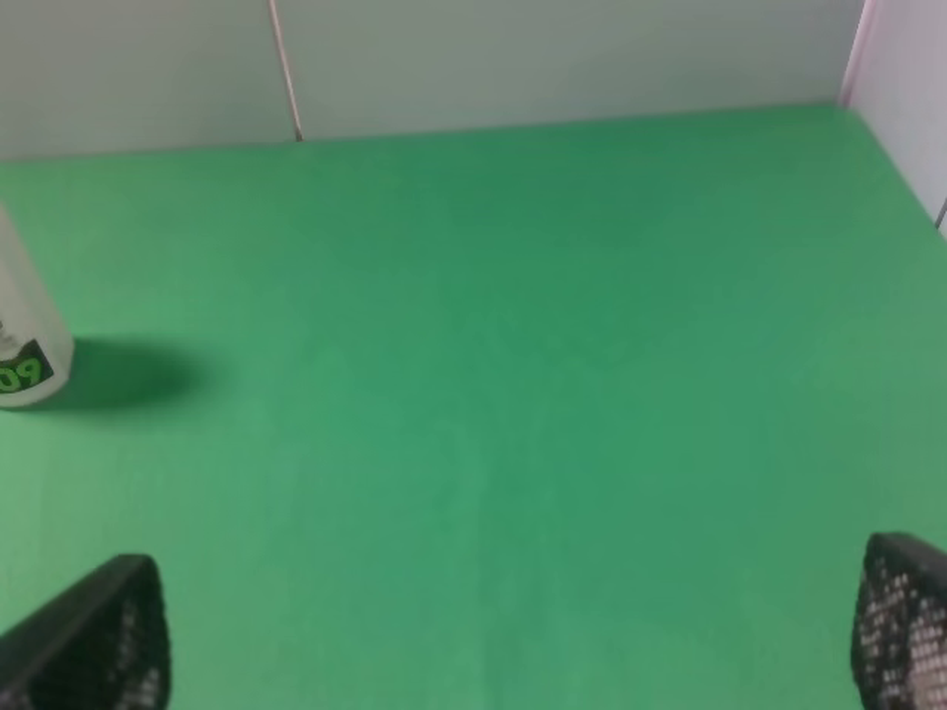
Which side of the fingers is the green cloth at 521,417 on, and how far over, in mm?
24 right

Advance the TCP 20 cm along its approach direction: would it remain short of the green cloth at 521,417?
Yes.

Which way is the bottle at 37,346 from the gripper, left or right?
left

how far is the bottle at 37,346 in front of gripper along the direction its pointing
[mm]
334

